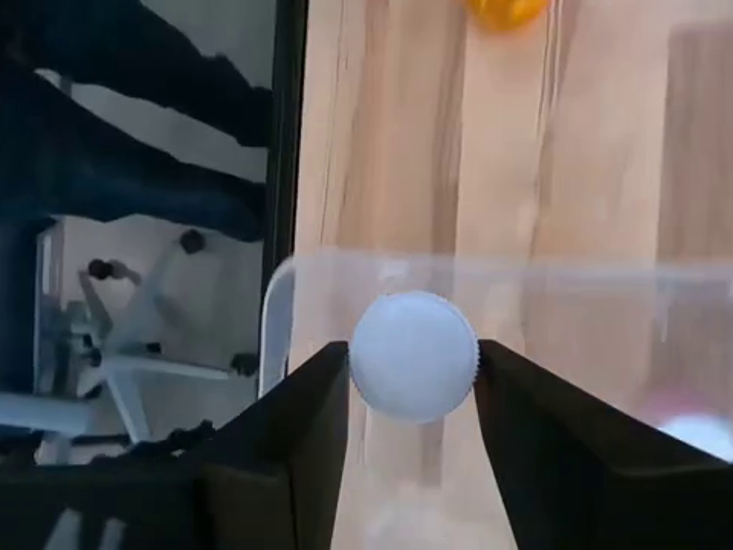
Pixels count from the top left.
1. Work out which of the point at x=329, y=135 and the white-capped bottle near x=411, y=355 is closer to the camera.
The white-capped bottle near x=411, y=355.
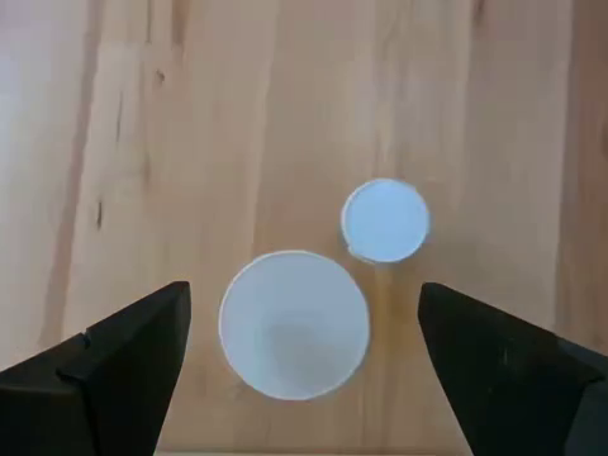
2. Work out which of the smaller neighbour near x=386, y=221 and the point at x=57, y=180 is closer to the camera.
The smaller neighbour near x=386, y=221.
